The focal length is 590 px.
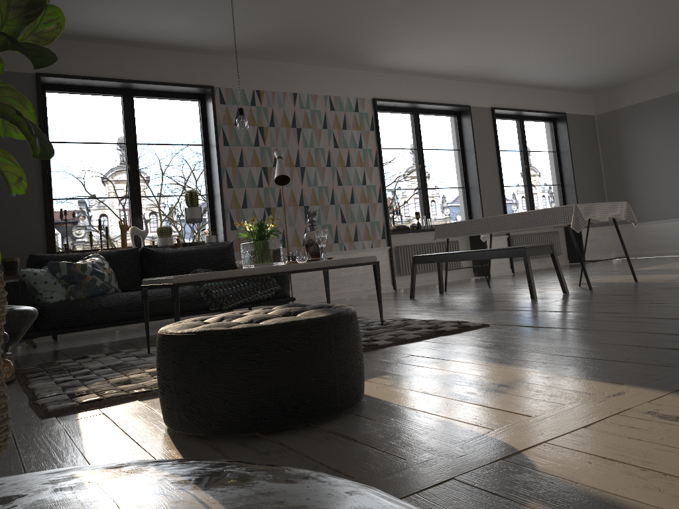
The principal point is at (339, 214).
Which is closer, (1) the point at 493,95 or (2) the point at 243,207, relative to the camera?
(2) the point at 243,207

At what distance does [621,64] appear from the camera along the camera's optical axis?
351 inches

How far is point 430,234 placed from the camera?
8.64m

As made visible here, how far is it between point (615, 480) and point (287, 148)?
6.25m

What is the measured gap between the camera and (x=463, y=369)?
2.47m

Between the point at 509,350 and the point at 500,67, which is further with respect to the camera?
the point at 500,67

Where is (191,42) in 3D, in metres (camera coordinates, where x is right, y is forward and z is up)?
(-1.61, 6.38, 1.87)

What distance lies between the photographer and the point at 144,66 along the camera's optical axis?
20.9 ft

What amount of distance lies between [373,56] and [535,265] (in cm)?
467

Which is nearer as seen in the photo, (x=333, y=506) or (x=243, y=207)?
(x=333, y=506)

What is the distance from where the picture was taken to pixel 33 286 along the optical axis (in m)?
4.23

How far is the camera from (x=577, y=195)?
33.3 ft

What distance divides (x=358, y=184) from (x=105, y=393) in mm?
5392

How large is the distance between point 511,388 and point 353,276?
5.44m

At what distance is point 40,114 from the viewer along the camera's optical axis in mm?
5739

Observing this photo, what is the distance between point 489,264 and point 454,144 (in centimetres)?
272

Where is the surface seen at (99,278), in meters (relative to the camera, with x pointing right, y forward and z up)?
(-1.88, 4.58, -0.50)

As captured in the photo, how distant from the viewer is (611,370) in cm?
219

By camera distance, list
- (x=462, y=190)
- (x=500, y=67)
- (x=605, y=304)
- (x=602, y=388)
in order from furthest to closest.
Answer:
(x=462, y=190), (x=500, y=67), (x=605, y=304), (x=602, y=388)

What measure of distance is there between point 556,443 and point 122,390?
197 cm

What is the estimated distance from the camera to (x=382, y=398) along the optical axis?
2.12 m

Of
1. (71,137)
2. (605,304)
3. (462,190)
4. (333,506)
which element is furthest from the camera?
(71,137)

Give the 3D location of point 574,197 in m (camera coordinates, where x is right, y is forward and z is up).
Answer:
(4.04, 10.09, 0.30)
